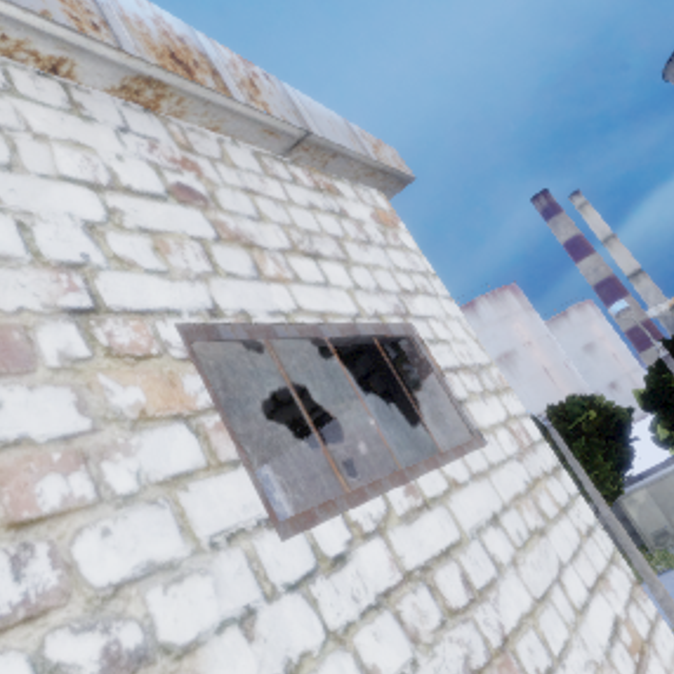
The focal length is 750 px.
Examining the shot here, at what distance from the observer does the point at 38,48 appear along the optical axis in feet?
11.5

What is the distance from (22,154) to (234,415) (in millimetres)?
5171

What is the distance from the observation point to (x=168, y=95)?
4386 mm

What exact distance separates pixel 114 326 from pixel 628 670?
4.20 metres

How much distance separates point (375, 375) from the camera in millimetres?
7304

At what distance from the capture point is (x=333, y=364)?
24.6 feet

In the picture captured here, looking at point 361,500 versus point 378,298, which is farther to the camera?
point 378,298

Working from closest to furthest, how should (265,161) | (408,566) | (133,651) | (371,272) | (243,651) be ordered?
(133,651)
(243,651)
(408,566)
(265,161)
(371,272)

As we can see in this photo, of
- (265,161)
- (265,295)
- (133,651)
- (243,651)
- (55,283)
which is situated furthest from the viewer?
(265,161)

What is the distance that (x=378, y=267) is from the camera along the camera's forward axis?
6.07 m

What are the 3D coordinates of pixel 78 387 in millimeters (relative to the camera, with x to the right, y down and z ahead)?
(-939, 174, 2668)

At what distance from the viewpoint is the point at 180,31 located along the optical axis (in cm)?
470

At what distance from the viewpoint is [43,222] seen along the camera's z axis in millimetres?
3006

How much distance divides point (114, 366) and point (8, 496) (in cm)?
78

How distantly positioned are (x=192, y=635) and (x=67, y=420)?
0.81m

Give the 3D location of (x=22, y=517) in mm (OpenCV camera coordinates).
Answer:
(-934, 522, 2200)

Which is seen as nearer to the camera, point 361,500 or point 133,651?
point 133,651

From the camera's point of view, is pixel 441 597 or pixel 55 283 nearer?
pixel 55 283

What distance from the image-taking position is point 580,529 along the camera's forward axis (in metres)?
6.26

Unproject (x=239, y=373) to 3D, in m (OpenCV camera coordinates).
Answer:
(-1.07, 0.36, 8.01)

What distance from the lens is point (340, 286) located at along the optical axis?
521 centimetres

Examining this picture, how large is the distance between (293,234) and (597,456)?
43065 mm

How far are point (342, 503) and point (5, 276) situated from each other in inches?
75.1
